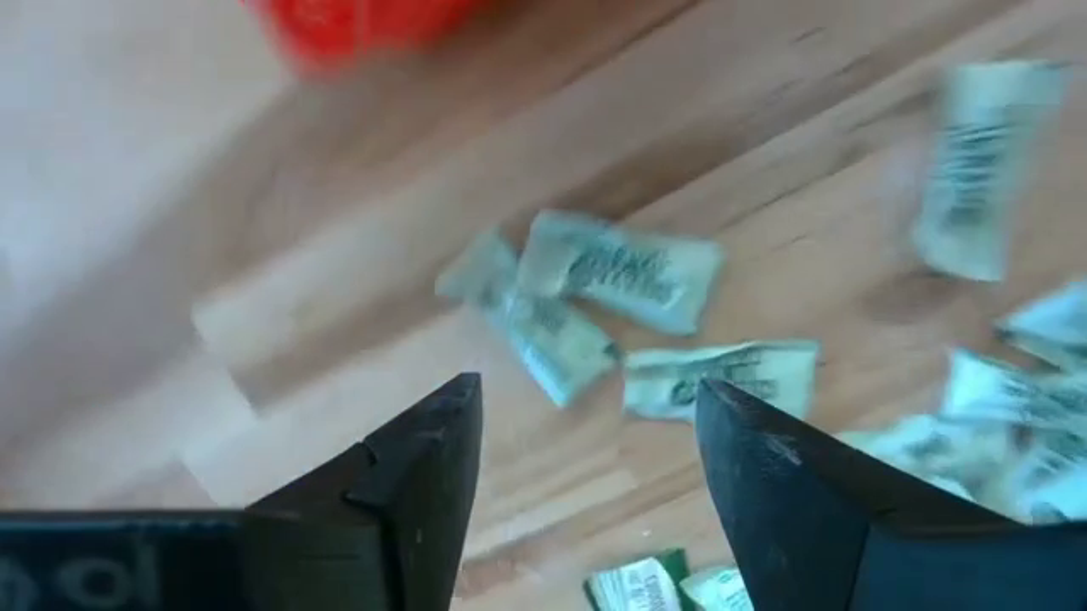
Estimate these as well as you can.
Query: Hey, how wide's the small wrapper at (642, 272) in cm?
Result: 2.6 cm
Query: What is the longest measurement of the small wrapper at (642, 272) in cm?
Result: 6.0 cm
